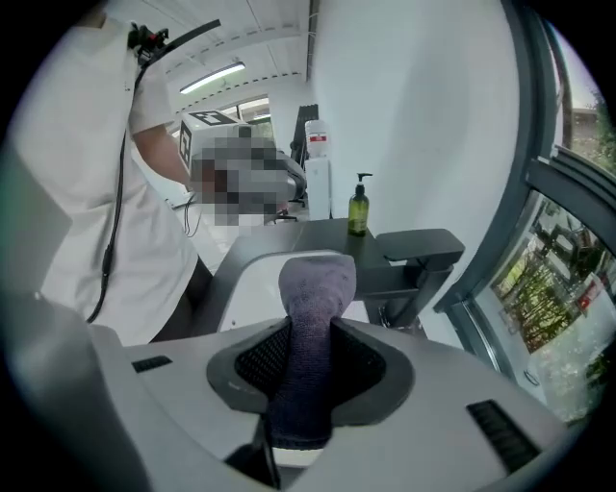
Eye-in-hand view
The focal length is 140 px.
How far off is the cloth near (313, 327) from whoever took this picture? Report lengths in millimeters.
95 millimetres
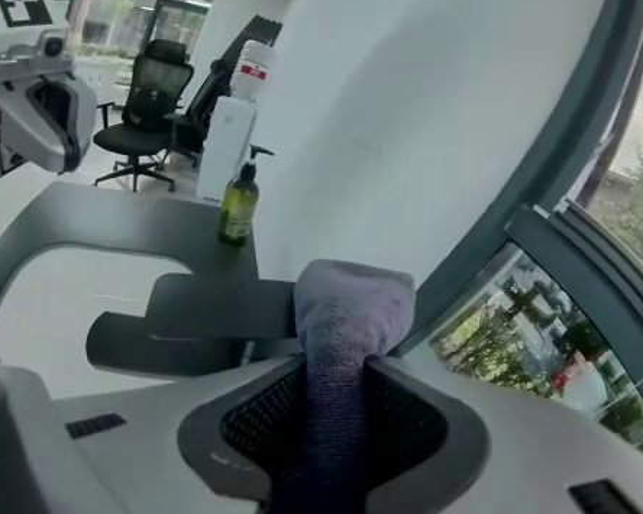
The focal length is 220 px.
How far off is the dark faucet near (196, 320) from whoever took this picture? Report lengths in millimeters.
100 millimetres
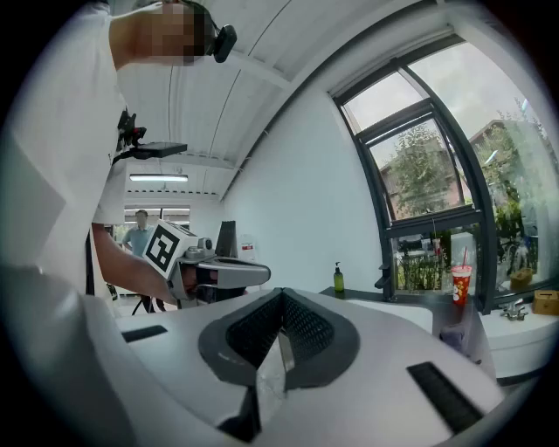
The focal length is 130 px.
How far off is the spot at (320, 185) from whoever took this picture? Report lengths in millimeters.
1069 millimetres
